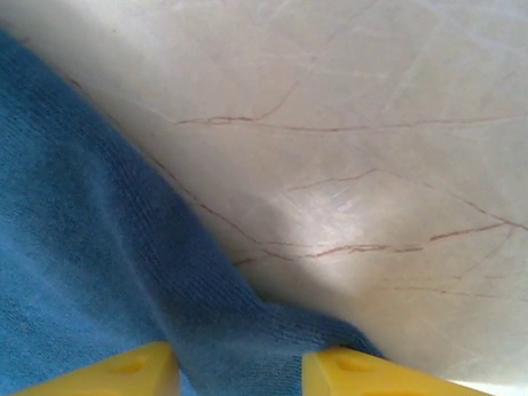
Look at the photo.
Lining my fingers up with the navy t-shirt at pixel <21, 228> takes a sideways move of 1.5 inches left.
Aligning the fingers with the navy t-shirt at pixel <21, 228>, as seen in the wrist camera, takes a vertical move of 1.3 inches up.
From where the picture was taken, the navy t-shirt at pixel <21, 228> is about 3.0 inches away.
